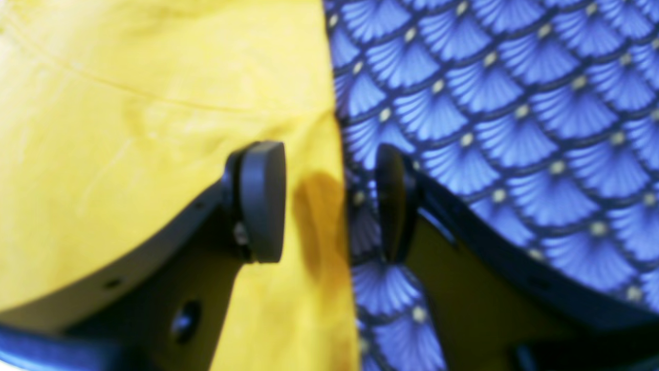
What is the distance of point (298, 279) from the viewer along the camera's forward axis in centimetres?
13.5

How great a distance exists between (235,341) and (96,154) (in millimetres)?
119

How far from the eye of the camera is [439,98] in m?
0.138

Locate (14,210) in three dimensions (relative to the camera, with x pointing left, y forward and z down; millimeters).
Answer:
(167, 150, 13)

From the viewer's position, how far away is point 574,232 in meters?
0.125

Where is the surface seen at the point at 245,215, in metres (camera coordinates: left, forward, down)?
(0.025, 0.084, 0.009)

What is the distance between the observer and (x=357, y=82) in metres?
0.143

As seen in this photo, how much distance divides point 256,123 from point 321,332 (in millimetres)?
105

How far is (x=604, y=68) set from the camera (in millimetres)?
132

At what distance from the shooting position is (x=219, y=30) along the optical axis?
149 mm

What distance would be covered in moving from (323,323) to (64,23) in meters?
0.213

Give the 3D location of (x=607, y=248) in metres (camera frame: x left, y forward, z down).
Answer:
(-0.121, 0.123, 0.028)

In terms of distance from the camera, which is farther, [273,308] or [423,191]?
[273,308]

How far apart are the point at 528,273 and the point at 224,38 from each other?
162mm

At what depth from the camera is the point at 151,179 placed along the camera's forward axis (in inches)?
5.73

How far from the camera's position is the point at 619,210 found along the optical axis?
0.124 meters

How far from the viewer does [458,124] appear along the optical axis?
0.135m

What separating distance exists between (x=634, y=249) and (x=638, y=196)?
0.023 m

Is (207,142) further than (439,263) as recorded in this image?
Yes

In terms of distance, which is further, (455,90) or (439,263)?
(455,90)

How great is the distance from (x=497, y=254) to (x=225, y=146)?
4.97 inches
